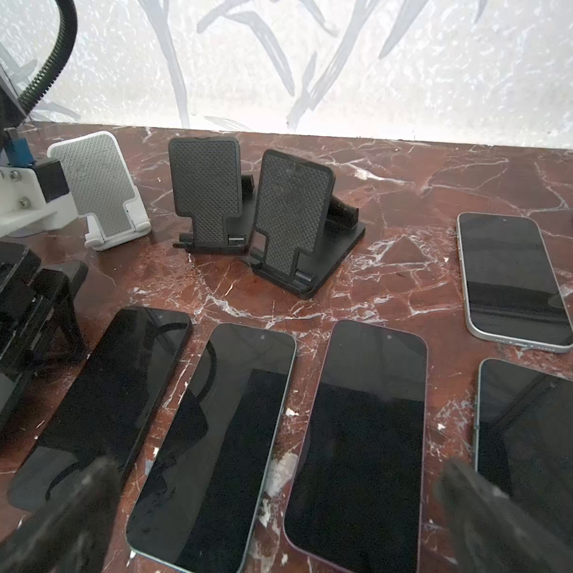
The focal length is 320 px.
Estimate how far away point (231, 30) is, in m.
0.488
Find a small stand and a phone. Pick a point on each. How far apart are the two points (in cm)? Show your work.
Small stand: pixel (309, 225), depth ≈ 26.2 cm
Phone: pixel (351, 524), depth ≈ 17.8 cm
Gap in the image plane ≈ 17.0 cm
Depth gap = 26.2 - 17.8 = 8.4 cm
Straight-line distance = √(gap in the image plane² + depth gap²) = √(17.0² + 8.4²) = 19.0 cm
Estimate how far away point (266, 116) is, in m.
0.554
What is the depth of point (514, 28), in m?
0.397
